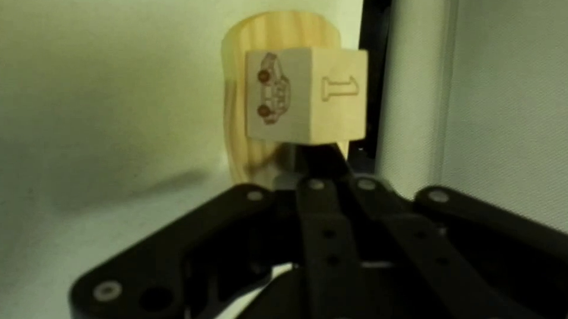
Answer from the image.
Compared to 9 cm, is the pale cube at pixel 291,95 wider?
no
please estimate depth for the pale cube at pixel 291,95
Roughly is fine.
14 cm
